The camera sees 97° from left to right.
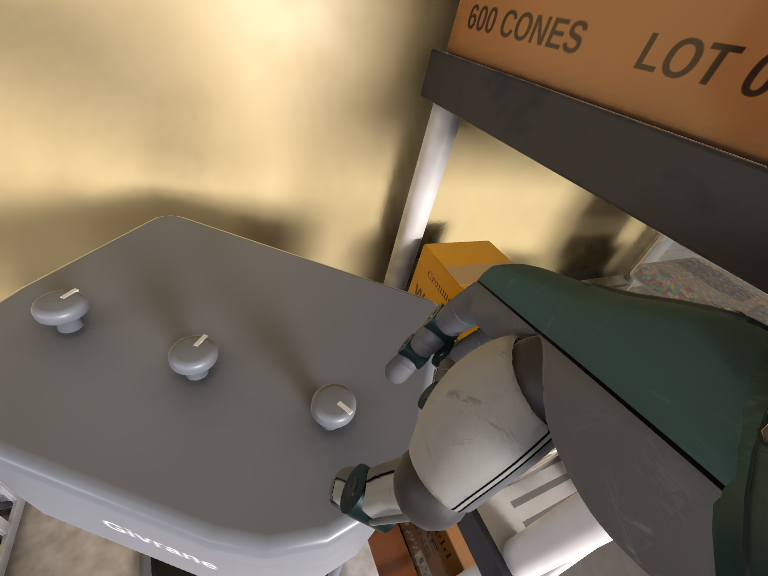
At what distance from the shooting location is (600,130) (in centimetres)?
23.9

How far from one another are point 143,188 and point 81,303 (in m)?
0.24

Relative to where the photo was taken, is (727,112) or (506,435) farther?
(727,112)

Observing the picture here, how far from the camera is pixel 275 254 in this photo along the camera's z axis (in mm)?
326

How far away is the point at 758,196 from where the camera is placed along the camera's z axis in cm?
17.3

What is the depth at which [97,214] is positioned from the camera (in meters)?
0.39

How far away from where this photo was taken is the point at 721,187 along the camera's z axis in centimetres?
18.6

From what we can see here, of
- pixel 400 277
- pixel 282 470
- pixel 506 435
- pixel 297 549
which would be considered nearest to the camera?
pixel 506 435

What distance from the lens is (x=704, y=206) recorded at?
19.3 cm

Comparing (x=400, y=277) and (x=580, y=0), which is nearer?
(x=580, y=0)

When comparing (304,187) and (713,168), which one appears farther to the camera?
(304,187)

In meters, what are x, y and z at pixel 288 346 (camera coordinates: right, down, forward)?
(-0.069, 0.042, 0.246)

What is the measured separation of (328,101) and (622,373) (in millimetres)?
444

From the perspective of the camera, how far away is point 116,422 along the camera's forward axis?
18.2 centimetres

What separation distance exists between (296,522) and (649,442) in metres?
0.17

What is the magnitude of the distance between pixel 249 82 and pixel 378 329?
12.16 inches

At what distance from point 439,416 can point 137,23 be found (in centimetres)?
42.5

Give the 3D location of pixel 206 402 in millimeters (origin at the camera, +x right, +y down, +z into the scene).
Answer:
(-106, 68, 201)

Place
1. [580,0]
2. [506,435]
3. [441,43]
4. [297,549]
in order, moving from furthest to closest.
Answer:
[441,43]
[580,0]
[297,549]
[506,435]

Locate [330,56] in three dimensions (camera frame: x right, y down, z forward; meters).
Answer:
(-0.061, -0.263, 0.384)

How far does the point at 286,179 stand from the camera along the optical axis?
0.46m

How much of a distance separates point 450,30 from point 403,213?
232mm

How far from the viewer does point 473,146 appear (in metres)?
0.54
